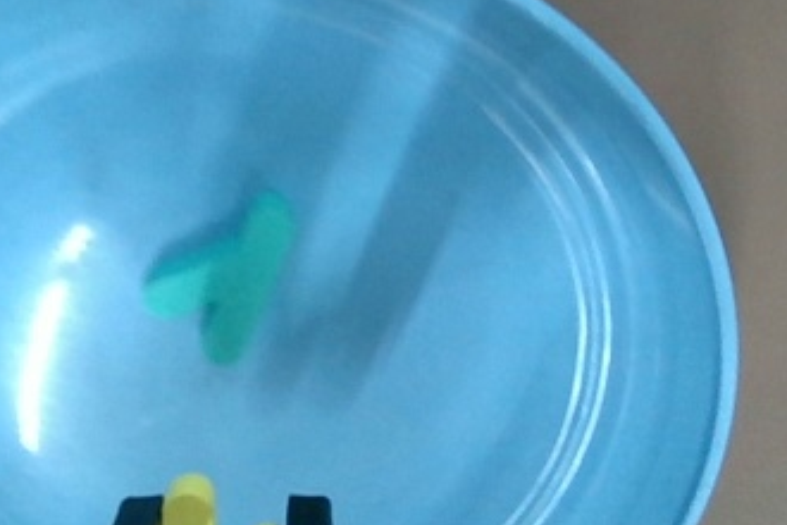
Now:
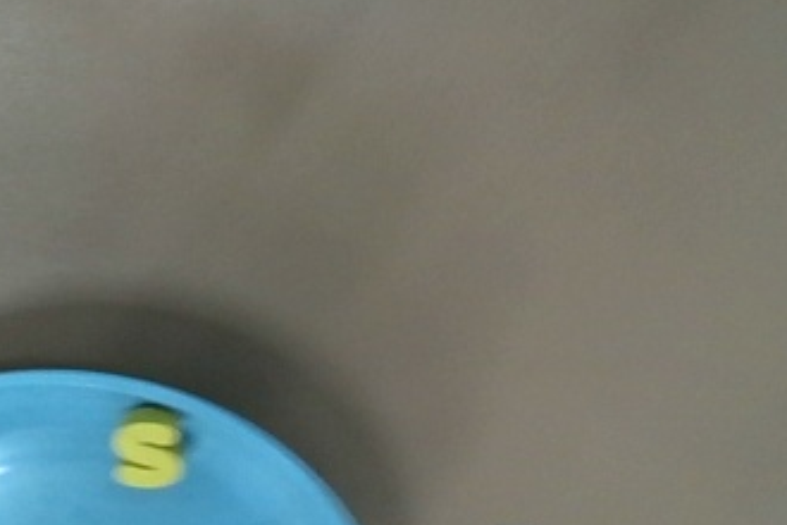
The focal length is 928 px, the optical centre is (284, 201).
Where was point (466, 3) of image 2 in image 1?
out of view
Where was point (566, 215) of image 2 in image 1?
out of view
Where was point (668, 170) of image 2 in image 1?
out of view
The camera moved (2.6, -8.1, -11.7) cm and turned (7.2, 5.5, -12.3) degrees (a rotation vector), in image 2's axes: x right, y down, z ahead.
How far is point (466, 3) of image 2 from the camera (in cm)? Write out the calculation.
In image 1: out of view, so can't triangulate
Depth ≈ 25.8 cm
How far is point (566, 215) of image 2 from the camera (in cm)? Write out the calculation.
In image 1: out of view, so can't triangulate
Depth ≈ 27.7 cm
